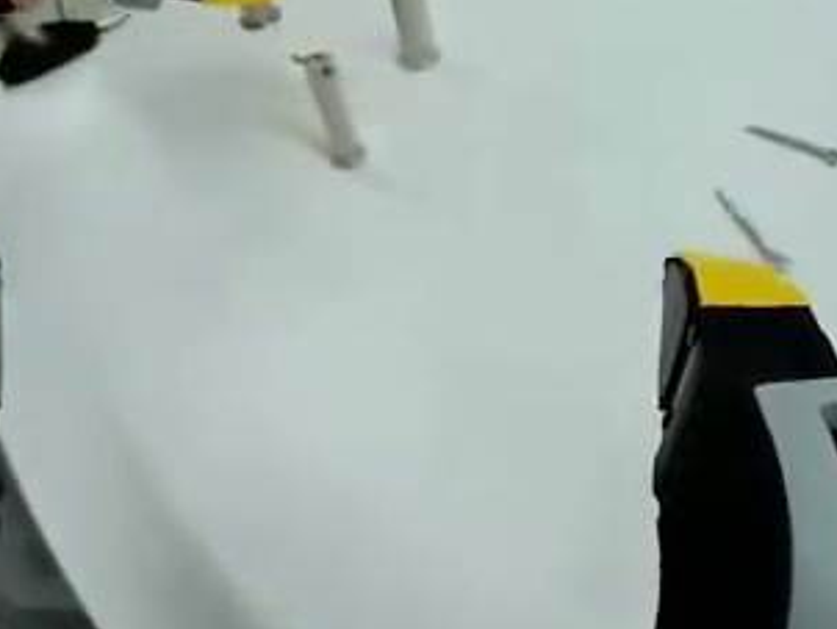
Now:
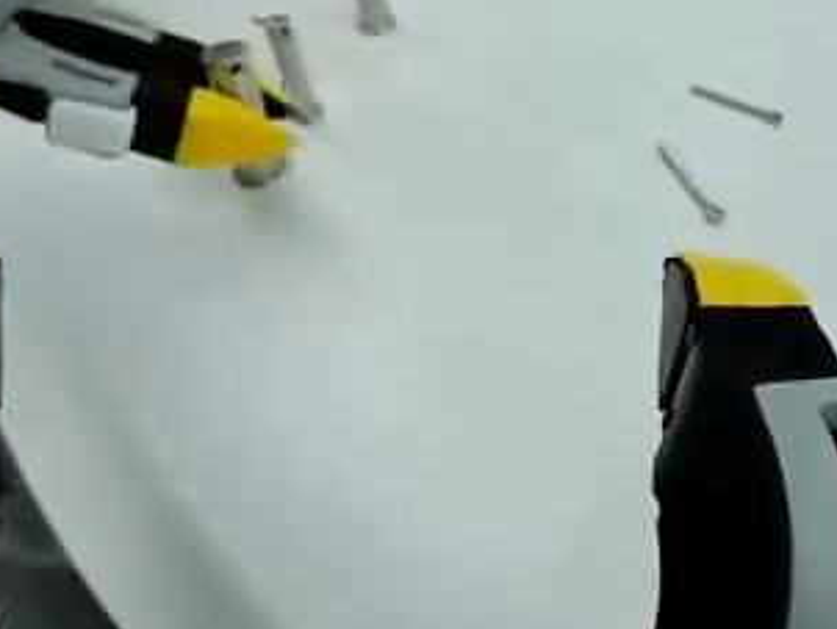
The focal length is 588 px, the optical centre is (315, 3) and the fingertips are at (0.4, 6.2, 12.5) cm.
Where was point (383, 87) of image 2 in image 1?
[426, 121]
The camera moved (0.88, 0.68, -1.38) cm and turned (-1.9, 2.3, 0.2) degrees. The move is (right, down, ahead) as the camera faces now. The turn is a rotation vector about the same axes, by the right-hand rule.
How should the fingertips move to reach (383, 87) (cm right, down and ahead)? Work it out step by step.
Match in image 1: (426, 121)
Lens distortion: small
With the camera's turn undone = (426, 121) rotated by (1.9, -2.3, -0.2) degrees = (402, 100)
Shift in x = 402 − 383 = 19 px
Pixels from centre = 402 − 315 = 87 px
Depth = (focal length × move right − pixels from centre × move ahead) / shift = (588 × 0.88 − 87 × (-1.38)) / 19 = (517.44 − (-120.06)) / 19 = 637.5 / 19 = 33.6 cm
Right of the camera = (x − centre x) × depth / focal length = (383 − 315) × 33.6 / 588 = 3.9 cm
Down from the camera = (y − centre y) × depth / focal length = (87 − 3) × 33.6 / 588 = 4.8 cm
From the fingertips = (right, down, depth) − fingertips = (3.9, 4.8, 33.6) − (0.4, 6.2, 12.5) = (3.5, -1.4, 21.1) cm
Would closing now pinch that exact spot? no
